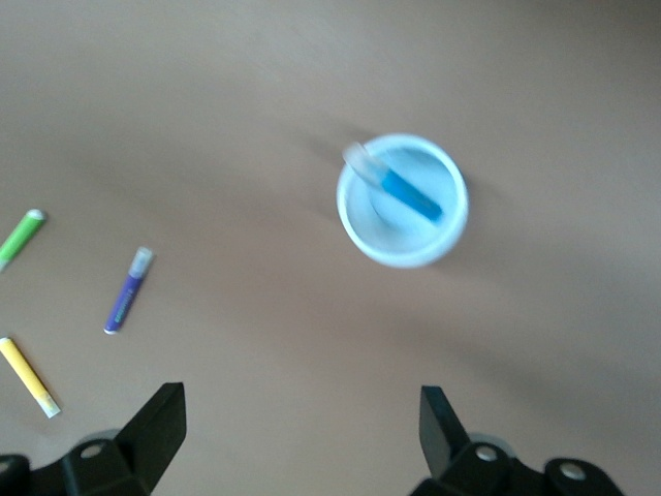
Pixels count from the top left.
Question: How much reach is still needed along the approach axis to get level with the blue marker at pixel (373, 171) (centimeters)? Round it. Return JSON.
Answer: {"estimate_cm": 13}

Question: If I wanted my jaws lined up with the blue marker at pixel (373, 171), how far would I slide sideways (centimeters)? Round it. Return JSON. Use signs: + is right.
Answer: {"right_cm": 4}

